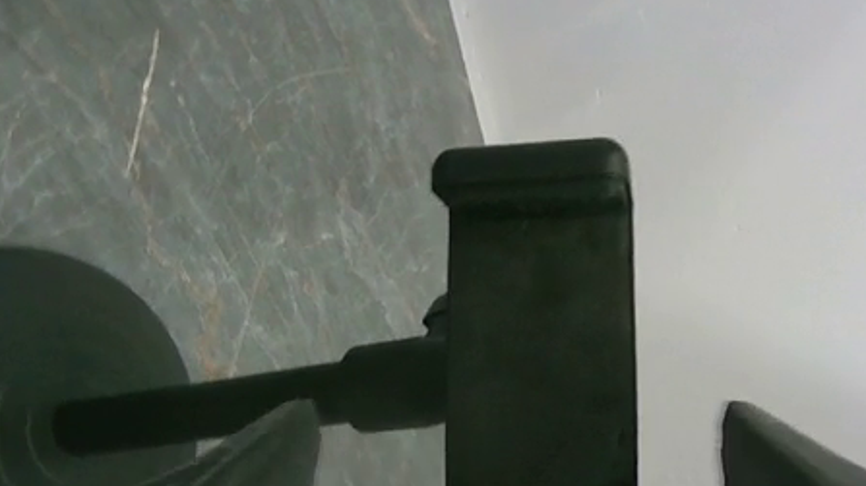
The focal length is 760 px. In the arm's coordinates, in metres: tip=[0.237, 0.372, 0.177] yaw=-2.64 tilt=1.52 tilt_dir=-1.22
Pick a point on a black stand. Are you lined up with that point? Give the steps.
Black stand: pixel (535, 332)
Going straight down, the gripper lands at: (517, 417)
Gap right in the picture ≈ -0.011 m (measured in the arm's xy plane; from this camera angle, the point appears right of the landing spot)
Gap up in the picture ≈ 0.012 m
Picture right, in the arm's axes = (cos(yaw), sin(yaw)) = (cos(-2.64), sin(-2.64)) = (-0.877, -0.481)
Picture up, in the arm's axes = (-sin(yaw), cos(yaw)) = (0.481, -0.877)
Move = gap right × picture right + gap up × picture up = -0.011 × (-0.877, -0.481) + 0.012 × (0.481, -0.877) = (0.015, -0.005) m
New position = tip + move = (0.237, 0.372) + (0.015, -0.005) = (0.252, 0.367) m
Distance to move = √(0.015² + (-0.005)²) = 0.016 m
Lined up (within 0.02 m)? 0.016 < 0.02, so yes
